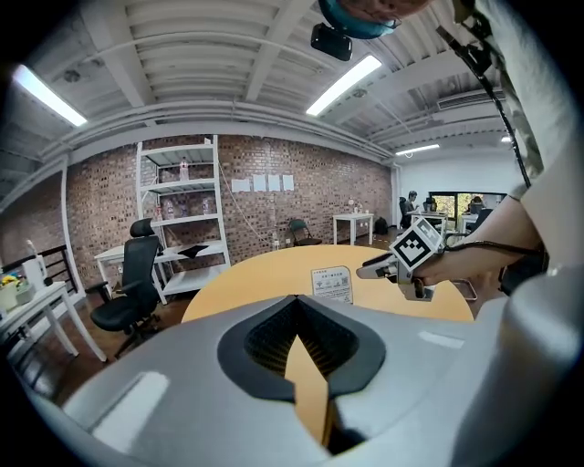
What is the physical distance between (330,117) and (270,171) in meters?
1.64

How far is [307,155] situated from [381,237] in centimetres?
275.3

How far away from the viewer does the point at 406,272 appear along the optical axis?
215 millimetres

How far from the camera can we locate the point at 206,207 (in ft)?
5.09

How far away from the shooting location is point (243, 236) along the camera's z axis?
2.17m

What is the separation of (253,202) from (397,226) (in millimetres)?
4494

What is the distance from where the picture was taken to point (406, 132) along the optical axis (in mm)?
2196

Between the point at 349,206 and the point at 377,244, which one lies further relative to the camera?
the point at 349,206

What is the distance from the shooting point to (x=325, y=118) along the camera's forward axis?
2290 millimetres

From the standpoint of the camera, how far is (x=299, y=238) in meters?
2.68

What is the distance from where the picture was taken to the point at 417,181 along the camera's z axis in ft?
10.98

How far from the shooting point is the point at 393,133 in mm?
2424

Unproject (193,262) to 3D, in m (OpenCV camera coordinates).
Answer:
(-1.515, 0.482, 1.826)

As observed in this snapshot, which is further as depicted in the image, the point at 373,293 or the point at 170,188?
the point at 170,188

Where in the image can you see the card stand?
(332, 284)

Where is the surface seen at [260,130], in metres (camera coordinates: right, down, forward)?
(-0.551, -1.720, 2.029)

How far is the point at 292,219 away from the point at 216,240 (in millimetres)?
1355

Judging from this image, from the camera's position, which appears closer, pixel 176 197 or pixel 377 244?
pixel 176 197
